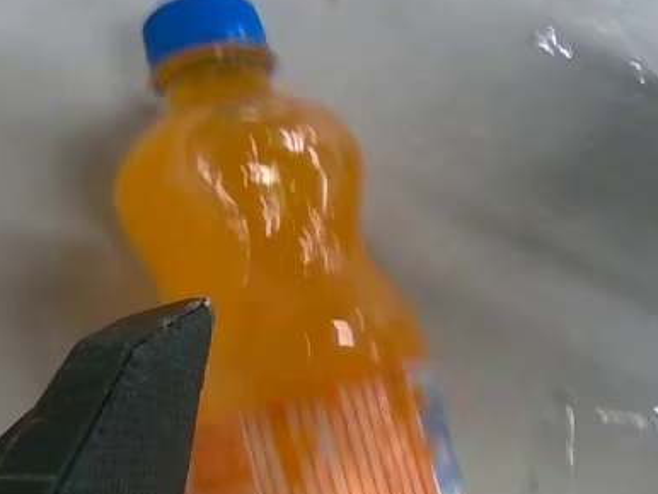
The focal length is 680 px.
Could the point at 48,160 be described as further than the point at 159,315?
Yes

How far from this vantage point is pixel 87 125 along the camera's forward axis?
162mm

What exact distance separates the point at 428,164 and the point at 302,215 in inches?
2.75

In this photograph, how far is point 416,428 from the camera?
0.430 ft

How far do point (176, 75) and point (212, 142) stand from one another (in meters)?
0.026

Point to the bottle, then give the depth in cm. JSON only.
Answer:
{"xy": [307, 442], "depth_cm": 12.2}

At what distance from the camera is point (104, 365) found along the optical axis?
0.073m

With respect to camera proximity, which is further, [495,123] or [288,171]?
[495,123]

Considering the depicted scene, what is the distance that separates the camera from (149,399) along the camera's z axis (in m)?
0.077

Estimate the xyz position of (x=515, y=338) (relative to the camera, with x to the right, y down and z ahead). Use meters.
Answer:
(0.053, 0.026, 0.186)

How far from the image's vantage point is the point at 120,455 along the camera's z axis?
6.9 centimetres

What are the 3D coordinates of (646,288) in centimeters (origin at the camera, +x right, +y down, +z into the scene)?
(10.0, 1.3, 20.5)

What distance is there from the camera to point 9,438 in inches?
2.56

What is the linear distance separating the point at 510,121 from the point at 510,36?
2.9cm

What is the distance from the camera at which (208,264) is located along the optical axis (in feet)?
0.420

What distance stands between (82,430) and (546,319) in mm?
153

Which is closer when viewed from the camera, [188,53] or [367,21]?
[188,53]

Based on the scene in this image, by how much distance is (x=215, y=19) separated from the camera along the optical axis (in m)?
0.146
